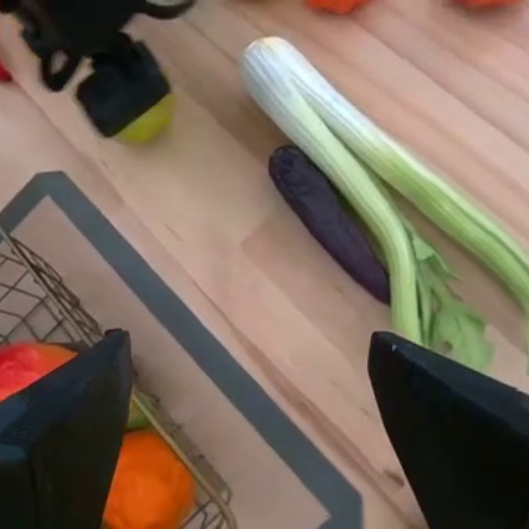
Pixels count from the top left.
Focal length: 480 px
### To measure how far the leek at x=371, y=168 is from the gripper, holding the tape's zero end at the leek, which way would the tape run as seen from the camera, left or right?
left

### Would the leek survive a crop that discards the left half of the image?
yes

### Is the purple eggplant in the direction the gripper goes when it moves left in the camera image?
no

